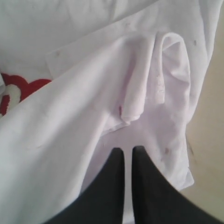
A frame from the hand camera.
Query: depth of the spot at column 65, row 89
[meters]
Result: It's 0.182 meters away.
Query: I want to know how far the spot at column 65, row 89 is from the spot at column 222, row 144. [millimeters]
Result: 144 millimeters
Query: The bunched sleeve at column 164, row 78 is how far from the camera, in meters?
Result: Maybe 0.191 meters.
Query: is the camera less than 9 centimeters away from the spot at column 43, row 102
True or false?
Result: False
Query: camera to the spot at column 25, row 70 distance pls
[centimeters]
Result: Its depth is about 26.2 centimeters.
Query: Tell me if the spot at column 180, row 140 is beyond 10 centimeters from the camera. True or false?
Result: True
